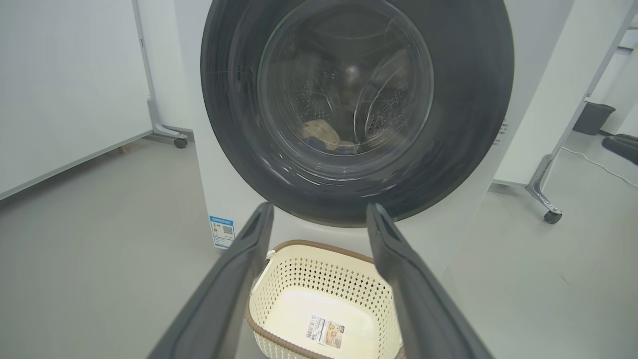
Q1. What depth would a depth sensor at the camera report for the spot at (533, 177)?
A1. ~1.059 meters

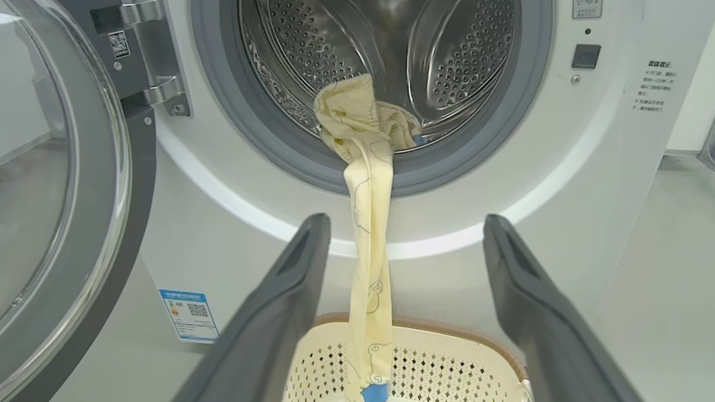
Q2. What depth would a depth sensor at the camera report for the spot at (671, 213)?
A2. ~0.882 meters

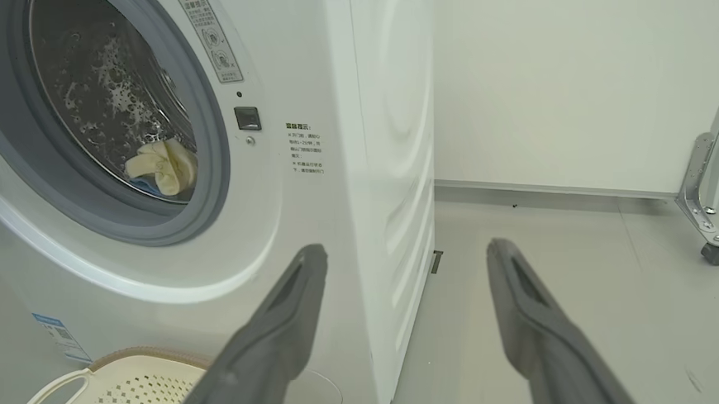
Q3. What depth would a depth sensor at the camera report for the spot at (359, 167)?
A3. ~0.386 meters

